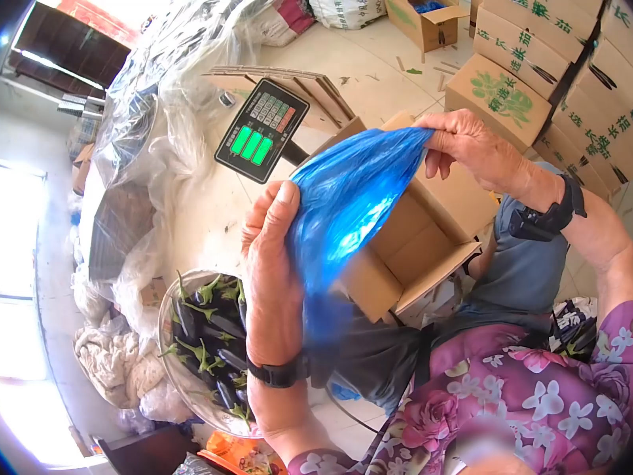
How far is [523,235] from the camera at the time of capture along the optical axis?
219mm

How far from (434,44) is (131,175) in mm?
1667

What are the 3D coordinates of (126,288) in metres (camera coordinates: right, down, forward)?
(-0.987, 0.278, 0.953)

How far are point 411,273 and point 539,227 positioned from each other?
0.429 m

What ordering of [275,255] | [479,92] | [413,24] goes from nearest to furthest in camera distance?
[275,255] < [479,92] < [413,24]

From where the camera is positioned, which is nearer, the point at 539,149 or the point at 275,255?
the point at 275,255

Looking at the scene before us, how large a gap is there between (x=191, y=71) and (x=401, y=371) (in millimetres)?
1468

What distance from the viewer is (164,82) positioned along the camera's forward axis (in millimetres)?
929

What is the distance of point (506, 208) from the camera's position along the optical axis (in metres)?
0.298

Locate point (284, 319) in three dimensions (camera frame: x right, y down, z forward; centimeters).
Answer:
(-3.1, 7.9, 22.6)

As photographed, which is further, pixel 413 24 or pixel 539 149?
pixel 413 24

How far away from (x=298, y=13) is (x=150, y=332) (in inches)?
74.90

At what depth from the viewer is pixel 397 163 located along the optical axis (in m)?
0.205

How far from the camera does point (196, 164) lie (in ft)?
3.443

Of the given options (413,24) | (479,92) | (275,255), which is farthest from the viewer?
(413,24)

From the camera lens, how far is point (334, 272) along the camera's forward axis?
364 millimetres

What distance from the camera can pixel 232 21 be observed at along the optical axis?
0.774 metres

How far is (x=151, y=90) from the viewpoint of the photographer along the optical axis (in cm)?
99.9

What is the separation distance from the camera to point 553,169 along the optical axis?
0.737 feet

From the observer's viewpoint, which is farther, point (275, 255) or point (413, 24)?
point (413, 24)

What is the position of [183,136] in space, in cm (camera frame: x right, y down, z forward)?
(-68.2, -49.8, 101.9)

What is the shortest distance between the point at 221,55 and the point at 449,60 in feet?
3.504

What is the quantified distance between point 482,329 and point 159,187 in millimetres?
1431
